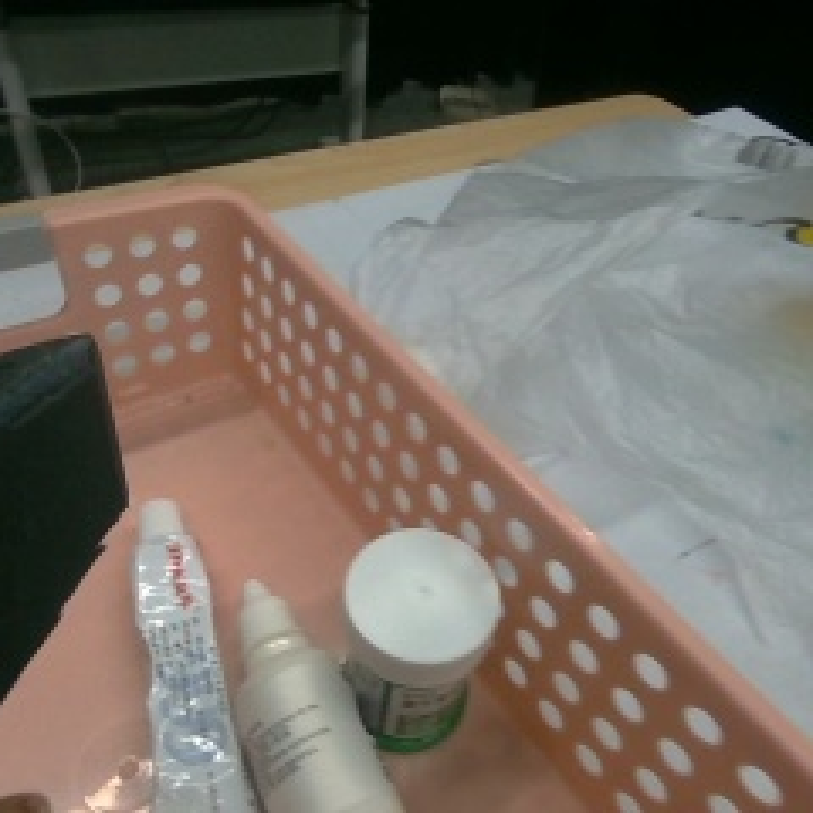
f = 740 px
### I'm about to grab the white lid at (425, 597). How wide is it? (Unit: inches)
Approximately 1.5 inches.

